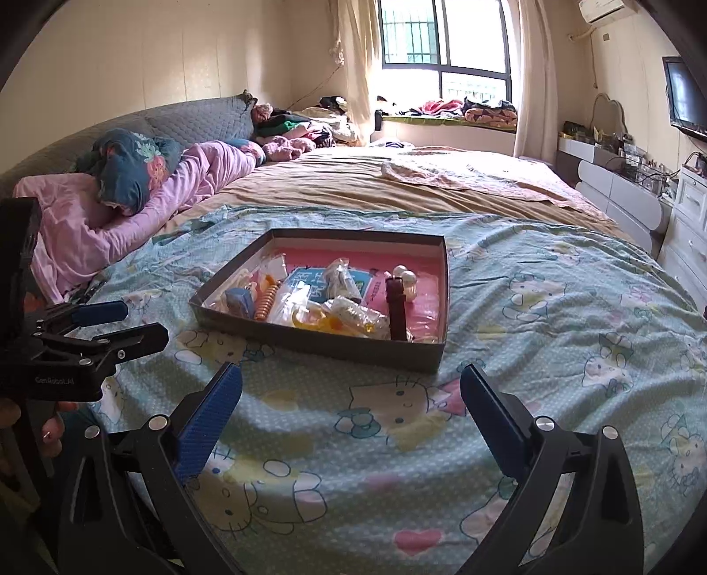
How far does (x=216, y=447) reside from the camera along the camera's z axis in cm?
18.1

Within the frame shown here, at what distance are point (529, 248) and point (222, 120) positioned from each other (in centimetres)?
212.5

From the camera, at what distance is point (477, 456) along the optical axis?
0.505 feet

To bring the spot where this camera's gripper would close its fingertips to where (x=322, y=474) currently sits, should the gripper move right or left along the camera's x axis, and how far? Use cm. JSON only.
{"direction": "left", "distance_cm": 2.2}

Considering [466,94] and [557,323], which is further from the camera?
[466,94]

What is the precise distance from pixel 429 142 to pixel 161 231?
2634 millimetres

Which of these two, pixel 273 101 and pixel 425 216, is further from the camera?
pixel 273 101

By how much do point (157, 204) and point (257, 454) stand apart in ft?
2.705

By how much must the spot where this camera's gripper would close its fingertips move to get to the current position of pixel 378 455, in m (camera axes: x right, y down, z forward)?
(0.019, 0.086, 0.046)

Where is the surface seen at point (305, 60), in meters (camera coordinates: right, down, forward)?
(-0.514, -2.573, 2.194)

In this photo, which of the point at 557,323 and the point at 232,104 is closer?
the point at 557,323

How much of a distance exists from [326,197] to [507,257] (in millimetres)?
513

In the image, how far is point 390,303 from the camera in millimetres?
233

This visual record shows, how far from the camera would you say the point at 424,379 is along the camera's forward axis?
0.776 feet

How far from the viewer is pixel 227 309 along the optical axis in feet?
1.032

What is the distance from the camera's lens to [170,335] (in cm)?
29.9

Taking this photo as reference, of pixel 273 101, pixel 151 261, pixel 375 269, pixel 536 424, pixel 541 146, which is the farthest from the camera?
pixel 273 101

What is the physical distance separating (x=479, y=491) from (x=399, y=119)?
9.994 ft

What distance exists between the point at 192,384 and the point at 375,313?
201 millimetres

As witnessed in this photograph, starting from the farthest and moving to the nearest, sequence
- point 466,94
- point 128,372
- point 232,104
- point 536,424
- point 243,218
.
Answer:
point 466,94, point 232,104, point 243,218, point 128,372, point 536,424

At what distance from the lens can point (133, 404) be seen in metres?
0.208

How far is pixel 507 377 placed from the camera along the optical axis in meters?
0.217

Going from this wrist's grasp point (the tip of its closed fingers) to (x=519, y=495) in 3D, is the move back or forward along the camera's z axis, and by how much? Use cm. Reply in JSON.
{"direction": "back", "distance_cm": 9.1}

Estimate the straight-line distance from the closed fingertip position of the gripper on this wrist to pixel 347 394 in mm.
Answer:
116

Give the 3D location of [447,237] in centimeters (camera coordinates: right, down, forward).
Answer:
(17.5, -9.7, 46.3)

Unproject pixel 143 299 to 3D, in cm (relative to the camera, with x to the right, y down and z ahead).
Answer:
(-35.4, 1.5, 36.5)

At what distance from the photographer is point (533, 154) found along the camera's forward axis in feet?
6.489
